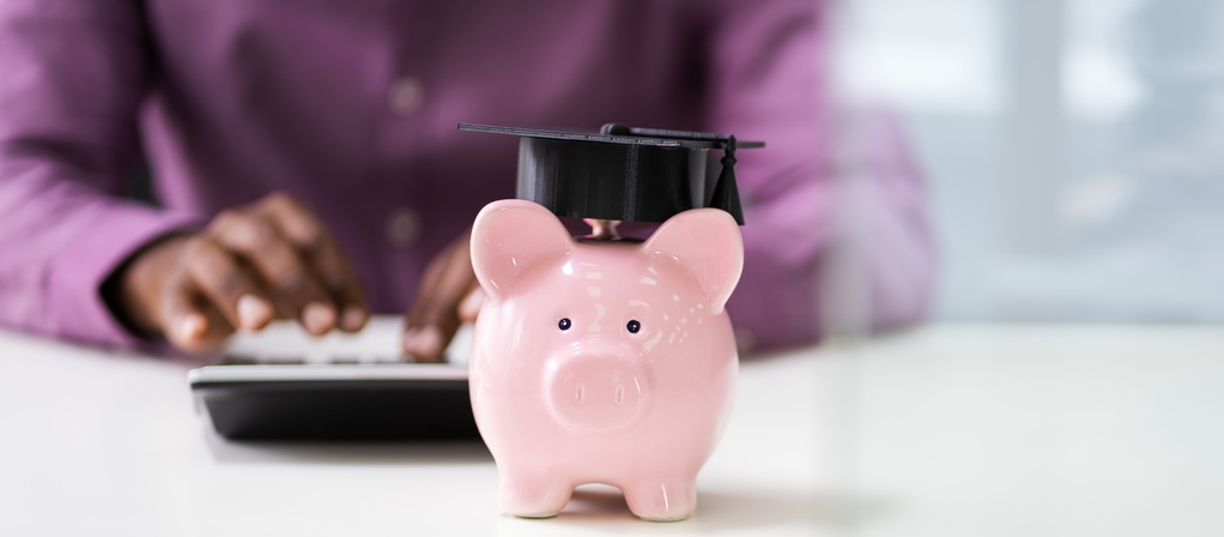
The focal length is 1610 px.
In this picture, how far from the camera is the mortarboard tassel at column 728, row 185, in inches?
I'd say 26.2 in.
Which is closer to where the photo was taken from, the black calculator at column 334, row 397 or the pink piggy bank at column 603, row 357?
It looks like the pink piggy bank is nearer.
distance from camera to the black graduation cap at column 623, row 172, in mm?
I'd estimate 635 mm.
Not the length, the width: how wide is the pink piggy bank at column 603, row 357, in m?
I'd say 0.105 m.
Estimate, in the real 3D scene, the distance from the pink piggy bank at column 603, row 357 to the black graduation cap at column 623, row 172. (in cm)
It comes to 7.4 cm.
